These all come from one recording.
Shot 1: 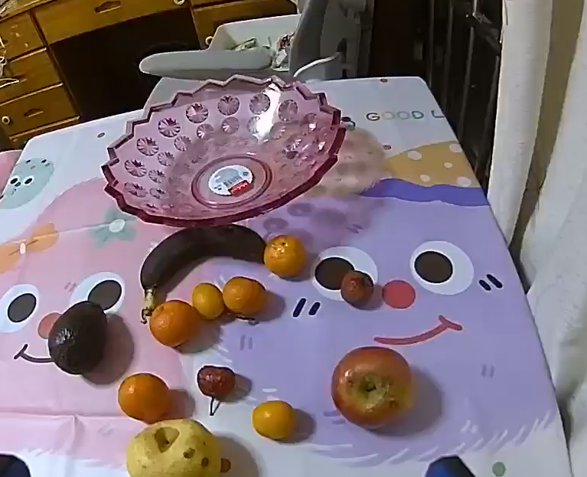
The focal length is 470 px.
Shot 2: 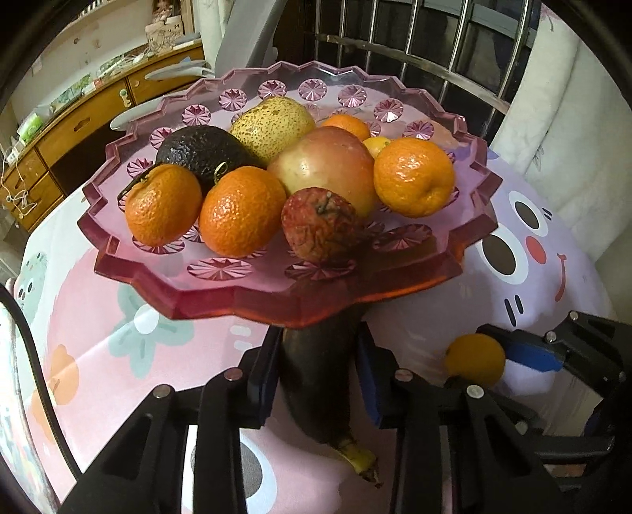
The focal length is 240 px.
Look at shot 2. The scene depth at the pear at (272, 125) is fourteen centimetres.
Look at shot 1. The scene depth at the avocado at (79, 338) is thirty-nine centimetres.
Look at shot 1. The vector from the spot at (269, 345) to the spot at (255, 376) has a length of three centimetres.
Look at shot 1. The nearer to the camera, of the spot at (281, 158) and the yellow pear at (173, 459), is the yellow pear at (173, 459).
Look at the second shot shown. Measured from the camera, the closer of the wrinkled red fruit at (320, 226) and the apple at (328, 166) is the wrinkled red fruit.
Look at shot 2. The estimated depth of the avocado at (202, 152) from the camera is eleven centimetres.
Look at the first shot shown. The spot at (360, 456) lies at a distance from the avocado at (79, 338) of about twenty-seven centimetres.
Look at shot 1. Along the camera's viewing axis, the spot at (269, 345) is forty-two centimetres out.
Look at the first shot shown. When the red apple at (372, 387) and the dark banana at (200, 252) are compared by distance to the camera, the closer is the red apple.
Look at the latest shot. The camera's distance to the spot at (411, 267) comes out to seven centimetres.
